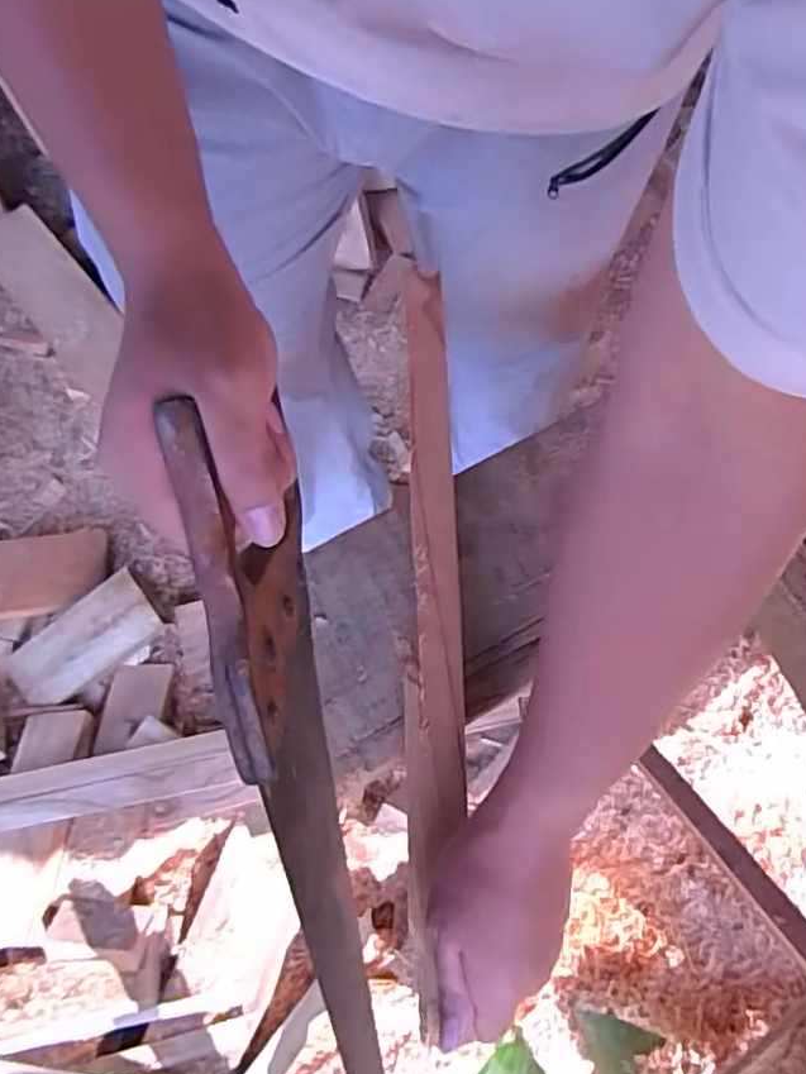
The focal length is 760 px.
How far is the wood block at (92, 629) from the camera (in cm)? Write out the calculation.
Edge pixels: (15, 696), (148, 597)
Real span ≈ 23.8 cm
Span in the image = √((148 - 15)² + (696 - 597)²) = 166 px
Distance from the camera = focal length · real span / span in the image = 760 · 23.8 / 166 = 109.0 cm
